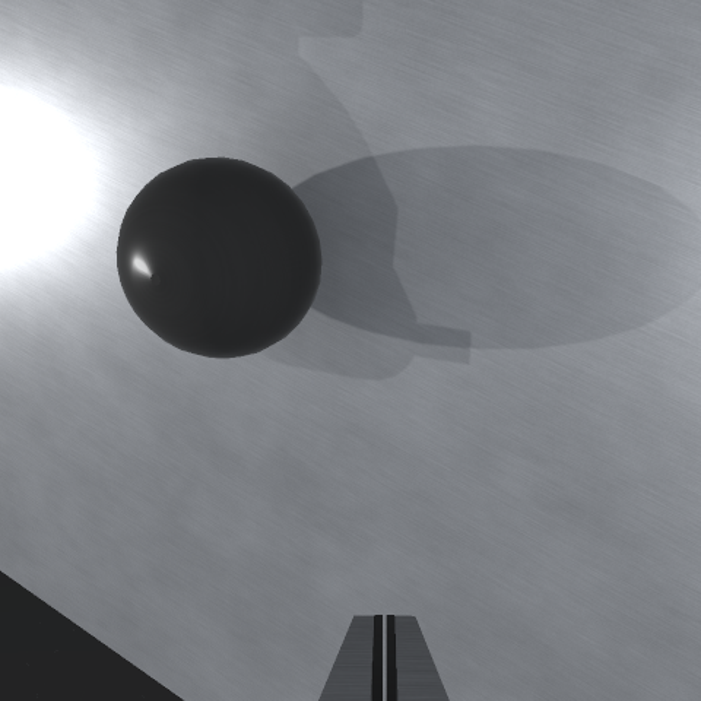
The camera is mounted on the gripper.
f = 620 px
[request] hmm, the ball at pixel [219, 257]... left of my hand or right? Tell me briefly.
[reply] I'm going with left.
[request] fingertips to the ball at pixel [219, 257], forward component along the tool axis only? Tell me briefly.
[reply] Something like 6.4 centimetres.
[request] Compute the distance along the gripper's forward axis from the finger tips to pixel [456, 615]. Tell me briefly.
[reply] 11.7 centimetres along the approach axis.
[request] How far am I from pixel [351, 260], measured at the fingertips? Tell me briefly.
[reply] My estimate: 13.5 centimetres.
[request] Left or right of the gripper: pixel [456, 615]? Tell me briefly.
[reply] right
